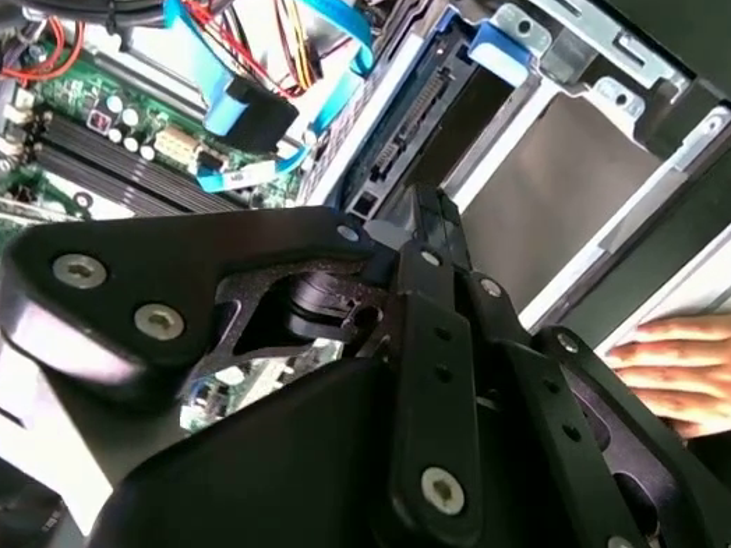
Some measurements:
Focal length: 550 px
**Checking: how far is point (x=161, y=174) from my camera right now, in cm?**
around 31.9 centimeters

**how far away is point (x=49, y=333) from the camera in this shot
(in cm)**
around 6.9 centimeters

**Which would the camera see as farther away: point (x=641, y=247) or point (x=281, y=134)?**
point (x=641, y=247)

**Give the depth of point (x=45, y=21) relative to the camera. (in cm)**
around 26.5 centimeters

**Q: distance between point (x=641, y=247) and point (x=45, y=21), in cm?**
around 28.1 centimeters

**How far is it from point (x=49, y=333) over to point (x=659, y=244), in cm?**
around 15.8 centimeters

